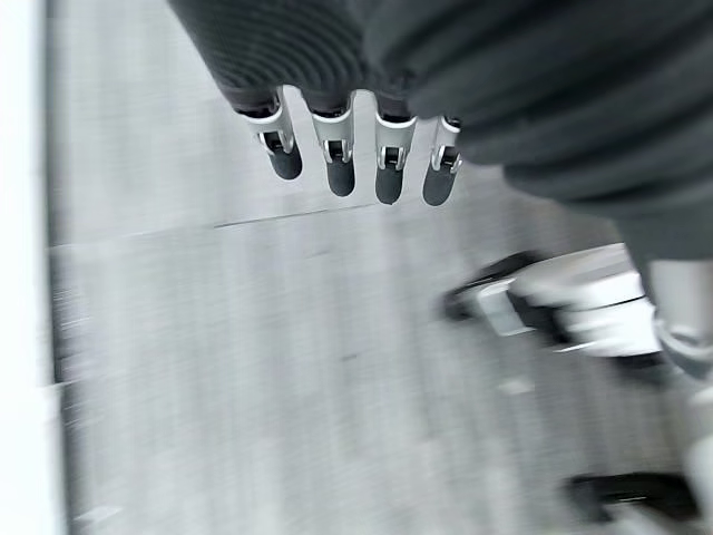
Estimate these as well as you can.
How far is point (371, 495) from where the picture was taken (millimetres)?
approx. 560 millimetres

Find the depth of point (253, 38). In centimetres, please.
approx. 6.9 centimetres

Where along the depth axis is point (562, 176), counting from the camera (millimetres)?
approx. 90 millimetres

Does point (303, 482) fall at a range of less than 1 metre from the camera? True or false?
true

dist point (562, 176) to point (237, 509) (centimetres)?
approx. 71.2 centimetres

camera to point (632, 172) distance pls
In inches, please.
approx. 3.2 inches

